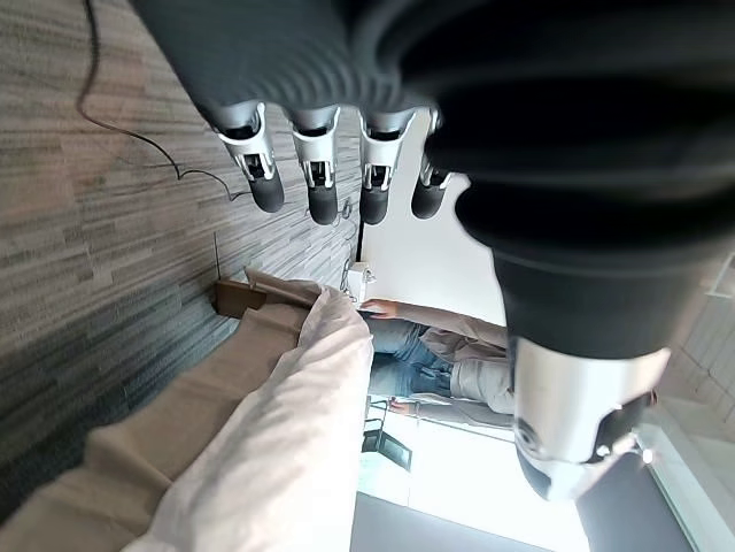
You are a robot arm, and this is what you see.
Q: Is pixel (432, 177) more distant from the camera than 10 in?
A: no
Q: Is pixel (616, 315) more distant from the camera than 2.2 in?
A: yes
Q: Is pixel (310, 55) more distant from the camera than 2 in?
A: yes
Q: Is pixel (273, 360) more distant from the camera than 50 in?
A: no
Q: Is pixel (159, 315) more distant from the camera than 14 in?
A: yes
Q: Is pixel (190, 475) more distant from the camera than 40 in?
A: no
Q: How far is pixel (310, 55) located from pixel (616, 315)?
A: ~3.6 in
